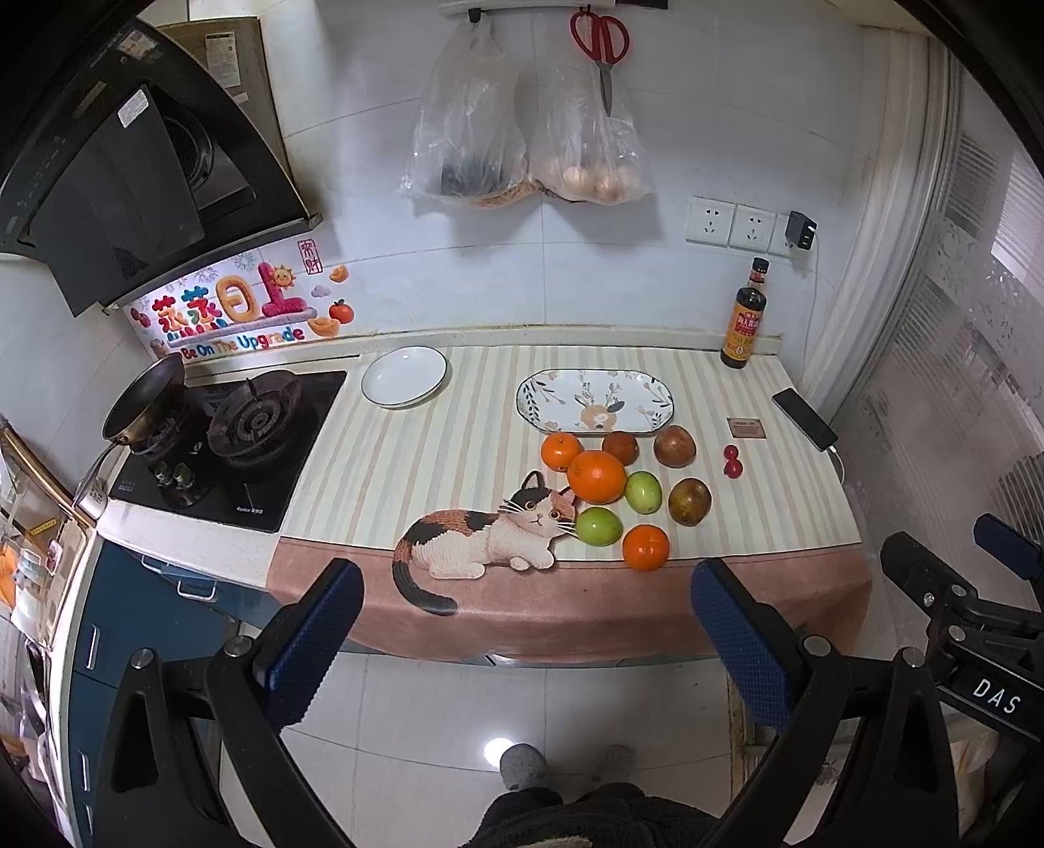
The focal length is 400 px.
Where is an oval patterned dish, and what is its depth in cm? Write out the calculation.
Position in the image: (578, 402)
Edges: (516, 401), (673, 401)
Size in pixels = 673 - 516 = 157 px
Real size: about 27.7 cm
Distance from the camera = focal length * real size / size in pixels = 400 * 27.7 / 157 = 70.6 cm
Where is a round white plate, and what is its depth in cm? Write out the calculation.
Position in the image: (404, 375)
Edges: (363, 392), (446, 361)
Size in pixels = sqrt((446 - 363)^2 + (392 - 361)^2) = 89 px
Real size: about 17.7 cm
Distance from the camera = focal length * real size / size in pixels = 400 * 17.7 / 89 = 79.6 cm
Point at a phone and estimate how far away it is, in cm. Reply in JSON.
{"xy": [817, 431], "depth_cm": 62.8}
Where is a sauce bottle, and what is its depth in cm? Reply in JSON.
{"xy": [737, 348], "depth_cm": 71.9}
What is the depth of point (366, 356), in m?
0.84
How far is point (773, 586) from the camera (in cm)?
46.6
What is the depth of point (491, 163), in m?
0.46
